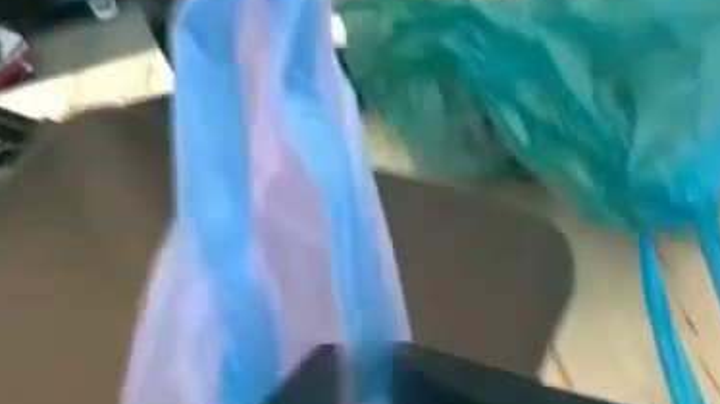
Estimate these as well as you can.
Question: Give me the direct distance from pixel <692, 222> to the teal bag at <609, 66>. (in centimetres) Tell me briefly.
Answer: Straight-line distance, pixel <692, 222> to the teal bag at <609, 66>: 10.1 centimetres.

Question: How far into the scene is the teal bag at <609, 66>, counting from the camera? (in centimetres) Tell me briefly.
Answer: In this image, the depth of the teal bag at <609, 66> is roughly 37.1 centimetres.

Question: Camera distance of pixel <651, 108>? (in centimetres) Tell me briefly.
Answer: The range from the camera to pixel <651, 108> is 33.1 centimetres.

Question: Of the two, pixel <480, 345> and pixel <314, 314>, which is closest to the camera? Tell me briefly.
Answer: Looking at pixel <480, 345> and pixel <314, 314>, the camera sits closer to pixel <314, 314>.

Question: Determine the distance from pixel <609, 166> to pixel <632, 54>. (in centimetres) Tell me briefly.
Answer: Between pixel <609, 166> and pixel <632, 54>, the distance is 7.0 centimetres.

